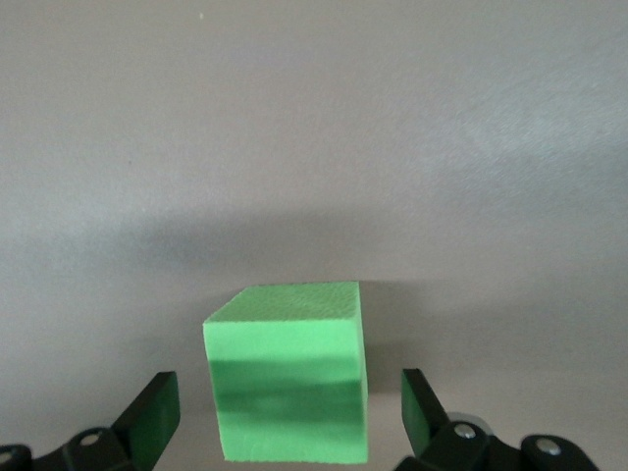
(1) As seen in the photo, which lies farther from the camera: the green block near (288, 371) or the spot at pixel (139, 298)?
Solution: the spot at pixel (139, 298)
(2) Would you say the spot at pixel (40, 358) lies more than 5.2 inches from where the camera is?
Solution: yes
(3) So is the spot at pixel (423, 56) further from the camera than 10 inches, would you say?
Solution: no
